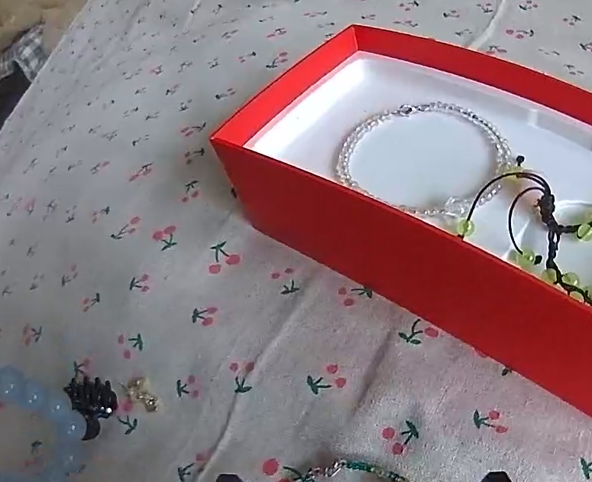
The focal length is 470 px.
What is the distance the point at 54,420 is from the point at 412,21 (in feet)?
1.064

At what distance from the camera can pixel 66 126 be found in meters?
0.369

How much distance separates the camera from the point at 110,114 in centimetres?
34.7

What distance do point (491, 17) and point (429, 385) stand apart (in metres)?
0.267

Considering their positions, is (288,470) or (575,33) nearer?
(288,470)

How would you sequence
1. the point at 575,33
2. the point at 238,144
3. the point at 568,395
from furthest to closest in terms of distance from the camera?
1. the point at 575,33
2. the point at 238,144
3. the point at 568,395

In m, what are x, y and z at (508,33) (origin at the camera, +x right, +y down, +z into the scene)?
(0.132, -0.148, 0.273)

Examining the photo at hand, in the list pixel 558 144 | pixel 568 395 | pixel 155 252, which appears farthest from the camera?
pixel 155 252

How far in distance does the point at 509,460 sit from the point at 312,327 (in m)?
0.086

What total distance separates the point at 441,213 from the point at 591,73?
0.166m

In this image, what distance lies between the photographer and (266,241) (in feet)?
0.689

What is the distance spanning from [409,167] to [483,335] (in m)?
0.067

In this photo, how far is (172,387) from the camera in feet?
0.574

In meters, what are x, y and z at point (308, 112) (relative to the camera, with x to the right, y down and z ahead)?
(0.004, -0.055, 0.198)

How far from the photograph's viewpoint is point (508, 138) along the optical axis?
6.50 inches

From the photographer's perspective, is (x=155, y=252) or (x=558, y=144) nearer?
(x=558, y=144)

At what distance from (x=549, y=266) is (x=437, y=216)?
41mm

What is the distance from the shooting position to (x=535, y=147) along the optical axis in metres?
0.159

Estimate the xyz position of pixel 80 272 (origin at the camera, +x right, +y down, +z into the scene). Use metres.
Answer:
(-0.114, 0.011, 0.232)

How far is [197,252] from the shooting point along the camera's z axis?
0.213 meters

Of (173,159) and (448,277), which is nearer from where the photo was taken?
(448,277)

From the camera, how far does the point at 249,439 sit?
6.07 inches

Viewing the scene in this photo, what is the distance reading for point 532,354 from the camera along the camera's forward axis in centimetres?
12.9
